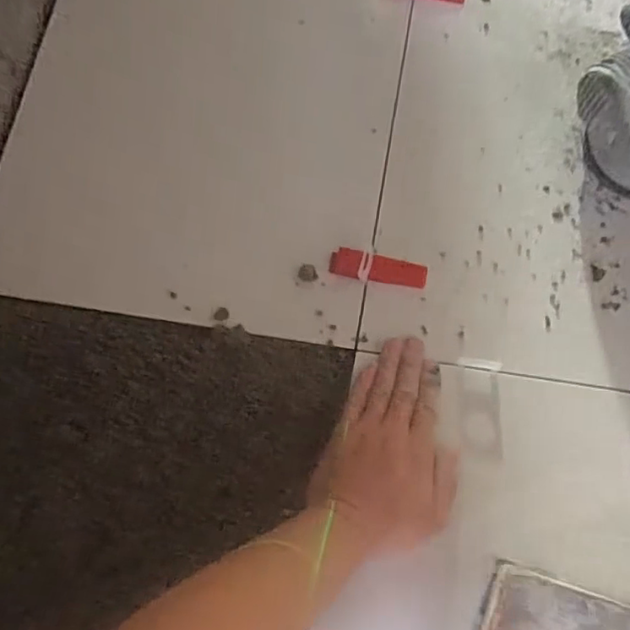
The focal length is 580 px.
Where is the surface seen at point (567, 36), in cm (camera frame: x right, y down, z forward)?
(25.6, -28.0, 58.9)

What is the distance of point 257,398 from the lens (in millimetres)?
495

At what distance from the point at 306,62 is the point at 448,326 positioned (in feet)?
1.059

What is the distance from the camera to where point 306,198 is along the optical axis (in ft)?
1.846

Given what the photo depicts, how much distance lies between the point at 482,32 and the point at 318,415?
0.418 meters

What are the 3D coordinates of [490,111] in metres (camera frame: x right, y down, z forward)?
(0.170, -0.195, 0.563)

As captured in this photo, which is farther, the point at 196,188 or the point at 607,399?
the point at 196,188

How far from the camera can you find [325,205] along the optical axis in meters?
0.556

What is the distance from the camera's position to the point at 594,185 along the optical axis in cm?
53.2

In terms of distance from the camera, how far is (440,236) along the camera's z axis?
20.63 inches

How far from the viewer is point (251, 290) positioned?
1.729 feet

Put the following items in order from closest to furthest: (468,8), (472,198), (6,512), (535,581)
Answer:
(535,581) → (6,512) → (472,198) → (468,8)

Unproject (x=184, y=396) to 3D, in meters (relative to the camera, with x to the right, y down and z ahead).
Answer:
(-0.111, 0.070, 0.497)

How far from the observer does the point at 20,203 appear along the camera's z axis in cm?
56.3

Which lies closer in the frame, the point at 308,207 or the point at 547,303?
the point at 547,303

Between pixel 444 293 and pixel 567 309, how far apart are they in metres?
0.108

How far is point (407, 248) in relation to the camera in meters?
0.525

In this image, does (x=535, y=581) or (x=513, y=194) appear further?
(x=513, y=194)

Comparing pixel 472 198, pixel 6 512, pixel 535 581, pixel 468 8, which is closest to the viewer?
pixel 535 581

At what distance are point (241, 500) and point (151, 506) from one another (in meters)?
0.071

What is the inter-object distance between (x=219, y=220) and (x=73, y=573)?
32.2 centimetres

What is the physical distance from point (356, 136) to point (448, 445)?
314 mm

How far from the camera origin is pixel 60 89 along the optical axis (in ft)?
1.999
